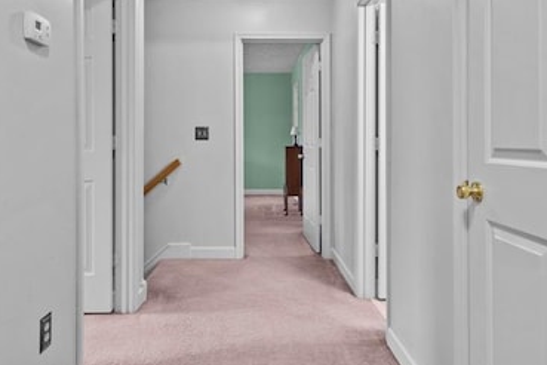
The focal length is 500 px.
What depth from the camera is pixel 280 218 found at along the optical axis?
649 cm

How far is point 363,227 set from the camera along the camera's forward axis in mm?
3305

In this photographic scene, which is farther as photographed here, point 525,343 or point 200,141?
point 200,141

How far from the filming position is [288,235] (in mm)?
5391

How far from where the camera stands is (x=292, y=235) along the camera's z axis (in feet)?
17.7

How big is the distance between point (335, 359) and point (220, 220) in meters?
2.13

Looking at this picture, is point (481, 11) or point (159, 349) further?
point (159, 349)

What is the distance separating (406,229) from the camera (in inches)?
88.0

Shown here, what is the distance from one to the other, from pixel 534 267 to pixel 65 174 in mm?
1534

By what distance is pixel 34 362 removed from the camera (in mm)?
1628

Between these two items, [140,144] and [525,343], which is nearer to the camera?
[525,343]

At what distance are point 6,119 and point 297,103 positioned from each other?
6.41 meters

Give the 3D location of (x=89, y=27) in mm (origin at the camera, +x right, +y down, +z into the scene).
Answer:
(-1085, -914, 2828)

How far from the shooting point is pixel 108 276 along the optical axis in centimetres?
291

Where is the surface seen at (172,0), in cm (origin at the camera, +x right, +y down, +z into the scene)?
(-86, -155, 410)

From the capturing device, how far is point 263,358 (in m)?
2.36

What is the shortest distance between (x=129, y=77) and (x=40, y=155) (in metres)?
1.34

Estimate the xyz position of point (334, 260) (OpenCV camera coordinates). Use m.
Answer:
(0.50, 0.63, 4.19)

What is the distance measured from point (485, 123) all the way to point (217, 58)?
309 centimetres

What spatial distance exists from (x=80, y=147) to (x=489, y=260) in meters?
1.51

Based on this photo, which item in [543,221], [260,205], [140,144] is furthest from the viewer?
[260,205]

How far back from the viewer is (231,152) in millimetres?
4257

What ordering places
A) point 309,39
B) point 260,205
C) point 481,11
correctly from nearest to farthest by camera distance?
point 481,11 < point 309,39 < point 260,205
